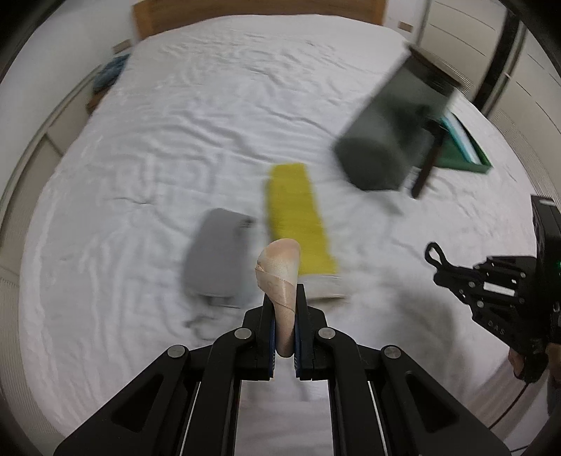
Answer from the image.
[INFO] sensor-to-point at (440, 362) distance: 18.8 cm
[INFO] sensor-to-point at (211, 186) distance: 30.1 cm
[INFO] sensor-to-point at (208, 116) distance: 37.4 cm
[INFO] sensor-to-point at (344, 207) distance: 28.6 cm
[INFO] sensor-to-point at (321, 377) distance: 6.7 cm
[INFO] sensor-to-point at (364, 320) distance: 22.0 cm
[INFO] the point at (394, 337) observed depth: 21.0 cm
